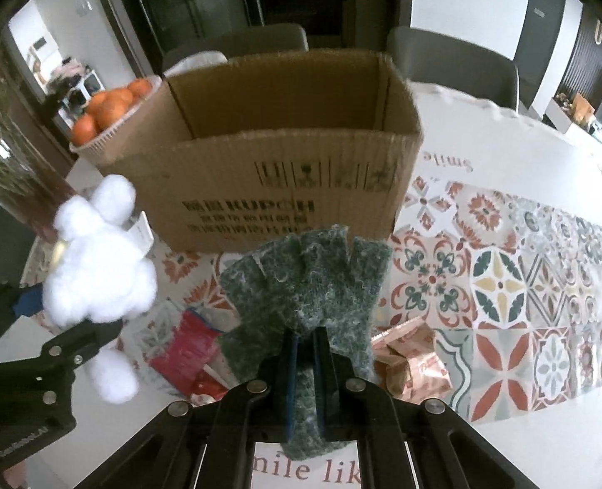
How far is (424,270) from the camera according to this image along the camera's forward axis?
24.2 centimetres

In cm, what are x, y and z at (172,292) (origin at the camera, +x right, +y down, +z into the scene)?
(-14.5, 5.2, 25.9)

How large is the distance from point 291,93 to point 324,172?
14.9 cm

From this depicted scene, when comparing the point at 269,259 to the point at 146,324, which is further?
the point at 146,324

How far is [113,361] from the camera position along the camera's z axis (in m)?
0.12

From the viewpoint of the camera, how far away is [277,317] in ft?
0.39

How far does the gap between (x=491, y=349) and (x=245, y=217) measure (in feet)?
0.88

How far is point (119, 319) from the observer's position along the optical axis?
0.11 metres

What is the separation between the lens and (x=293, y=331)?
113 mm

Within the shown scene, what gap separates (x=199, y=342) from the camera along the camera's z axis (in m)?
0.21

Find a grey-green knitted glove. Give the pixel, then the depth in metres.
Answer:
(312,282), 0.118 metres

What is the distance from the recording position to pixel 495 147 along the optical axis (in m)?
0.32

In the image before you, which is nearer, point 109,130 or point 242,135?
point 242,135

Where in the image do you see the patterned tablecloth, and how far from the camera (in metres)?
(508, 282), 0.222 metres

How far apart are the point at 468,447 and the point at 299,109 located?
297mm

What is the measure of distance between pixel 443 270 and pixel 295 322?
196 millimetres

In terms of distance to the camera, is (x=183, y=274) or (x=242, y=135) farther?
(x=183, y=274)

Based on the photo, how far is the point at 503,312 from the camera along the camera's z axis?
0.682 ft

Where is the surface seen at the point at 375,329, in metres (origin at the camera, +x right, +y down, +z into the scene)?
(0.069, 0.077, 0.220)
